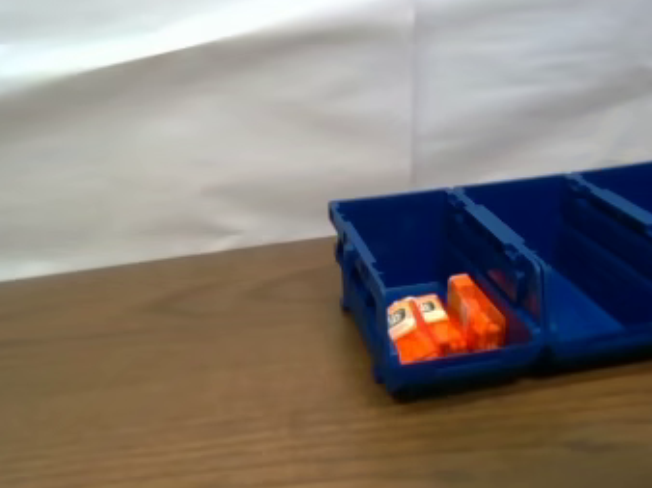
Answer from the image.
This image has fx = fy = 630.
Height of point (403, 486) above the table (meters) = 0.000
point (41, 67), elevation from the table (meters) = 0.184
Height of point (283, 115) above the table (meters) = 0.126
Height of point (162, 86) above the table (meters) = 0.160
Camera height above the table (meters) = 0.251
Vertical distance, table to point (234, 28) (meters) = 0.199
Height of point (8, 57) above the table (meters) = 0.193
